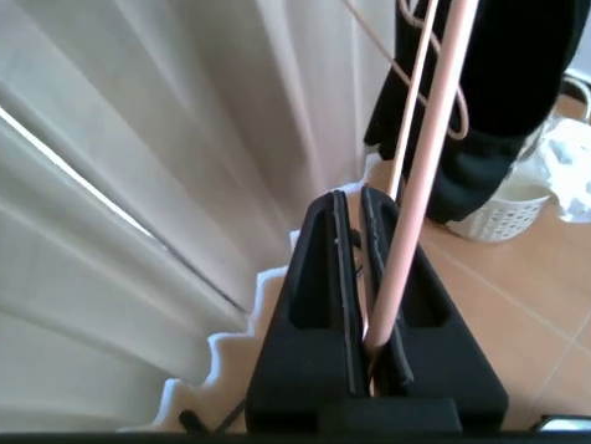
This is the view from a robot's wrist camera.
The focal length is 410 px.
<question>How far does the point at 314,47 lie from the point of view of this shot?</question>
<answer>31.2 in.</answer>
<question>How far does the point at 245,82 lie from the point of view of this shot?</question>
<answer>29.4 in.</answer>
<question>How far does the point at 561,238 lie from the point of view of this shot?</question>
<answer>52.0 in.</answer>
